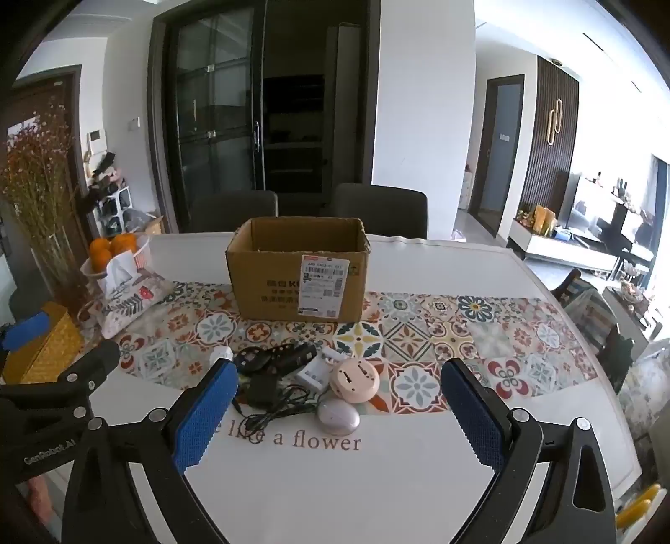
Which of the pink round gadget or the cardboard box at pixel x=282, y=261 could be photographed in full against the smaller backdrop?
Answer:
the pink round gadget
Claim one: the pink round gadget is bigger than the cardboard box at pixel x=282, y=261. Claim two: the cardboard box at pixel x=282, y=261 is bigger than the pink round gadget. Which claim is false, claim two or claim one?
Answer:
claim one
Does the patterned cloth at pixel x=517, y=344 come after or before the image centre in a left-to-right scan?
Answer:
after
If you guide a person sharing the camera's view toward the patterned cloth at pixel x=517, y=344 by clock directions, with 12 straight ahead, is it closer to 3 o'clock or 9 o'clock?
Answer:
3 o'clock
